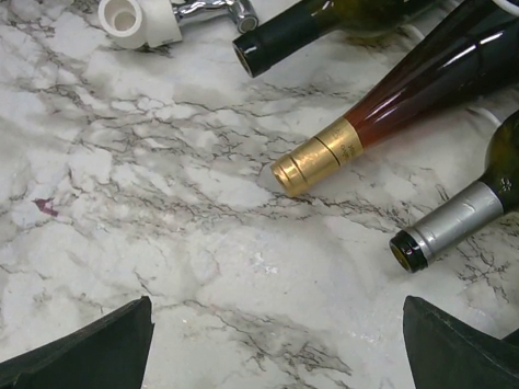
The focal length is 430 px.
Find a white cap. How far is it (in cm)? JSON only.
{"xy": [137, 22], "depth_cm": 33.6}
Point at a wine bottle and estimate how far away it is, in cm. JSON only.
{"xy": [362, 11], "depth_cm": 30.3}
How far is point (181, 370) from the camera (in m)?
0.321
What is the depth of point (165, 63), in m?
0.379
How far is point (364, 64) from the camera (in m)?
0.356
